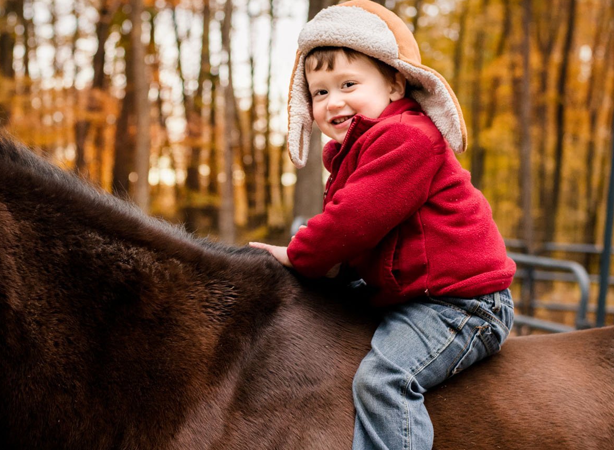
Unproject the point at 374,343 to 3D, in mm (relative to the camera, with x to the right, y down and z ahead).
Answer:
(185, 332, 1991)

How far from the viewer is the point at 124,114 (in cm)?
1651

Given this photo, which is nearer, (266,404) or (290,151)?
(266,404)

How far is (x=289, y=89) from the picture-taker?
2.29 metres

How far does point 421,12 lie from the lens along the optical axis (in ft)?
67.0

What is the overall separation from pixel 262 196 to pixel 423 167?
22.5 m

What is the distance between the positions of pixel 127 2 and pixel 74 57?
152 inches

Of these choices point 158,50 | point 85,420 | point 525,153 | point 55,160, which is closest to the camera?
point 85,420

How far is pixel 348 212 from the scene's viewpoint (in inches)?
76.8

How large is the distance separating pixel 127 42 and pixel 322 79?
621 inches

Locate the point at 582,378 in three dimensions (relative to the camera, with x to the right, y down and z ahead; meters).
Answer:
(0.79, 0.45, 2.14)

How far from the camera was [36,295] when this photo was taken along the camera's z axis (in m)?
1.78

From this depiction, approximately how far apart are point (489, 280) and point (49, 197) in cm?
128

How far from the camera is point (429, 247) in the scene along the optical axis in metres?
2.05

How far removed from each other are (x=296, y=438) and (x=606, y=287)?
3.90 m

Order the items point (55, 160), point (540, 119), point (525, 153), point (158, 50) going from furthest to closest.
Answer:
point (540, 119) → point (158, 50) → point (525, 153) → point (55, 160)

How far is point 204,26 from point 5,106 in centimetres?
800

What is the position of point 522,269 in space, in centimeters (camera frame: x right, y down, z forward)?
(309, 65, 1057)

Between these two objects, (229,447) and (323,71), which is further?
(323,71)

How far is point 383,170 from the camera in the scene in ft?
6.49

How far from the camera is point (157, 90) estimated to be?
70.0 feet

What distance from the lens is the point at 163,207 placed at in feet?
64.5

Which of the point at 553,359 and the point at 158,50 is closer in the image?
the point at 553,359
